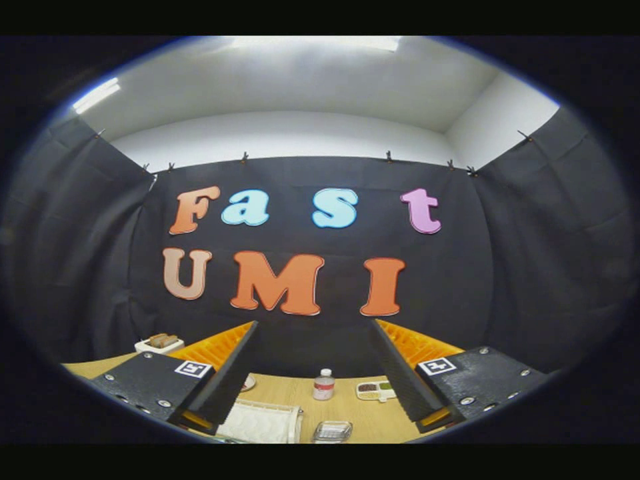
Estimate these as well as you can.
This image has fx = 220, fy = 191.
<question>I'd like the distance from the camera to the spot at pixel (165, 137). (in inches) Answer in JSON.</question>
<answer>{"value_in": 52.7}</answer>
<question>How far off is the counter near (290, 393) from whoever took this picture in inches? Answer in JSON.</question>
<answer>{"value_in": 23.7}</answer>
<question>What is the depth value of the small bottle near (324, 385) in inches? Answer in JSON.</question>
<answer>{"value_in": 22.0}</answer>
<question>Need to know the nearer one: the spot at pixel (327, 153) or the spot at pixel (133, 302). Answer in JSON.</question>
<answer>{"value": "spot at pixel (133, 302)"}</answer>
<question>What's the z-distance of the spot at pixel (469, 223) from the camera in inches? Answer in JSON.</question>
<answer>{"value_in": 32.6}</answer>
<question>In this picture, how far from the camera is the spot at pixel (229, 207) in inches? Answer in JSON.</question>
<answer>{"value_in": 34.4}</answer>
